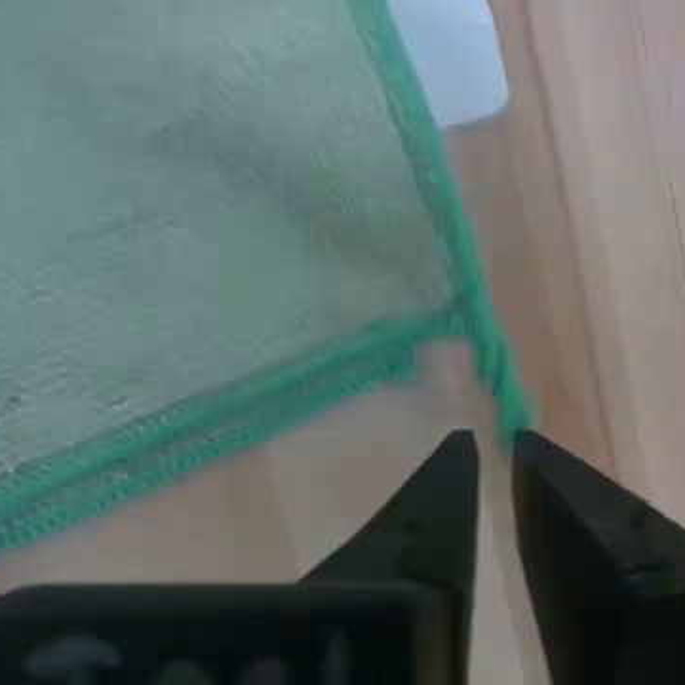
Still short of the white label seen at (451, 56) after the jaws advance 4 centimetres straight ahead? yes
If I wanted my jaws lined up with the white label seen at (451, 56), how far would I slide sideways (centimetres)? left 0.7 centimetres
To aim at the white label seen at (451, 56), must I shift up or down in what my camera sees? up
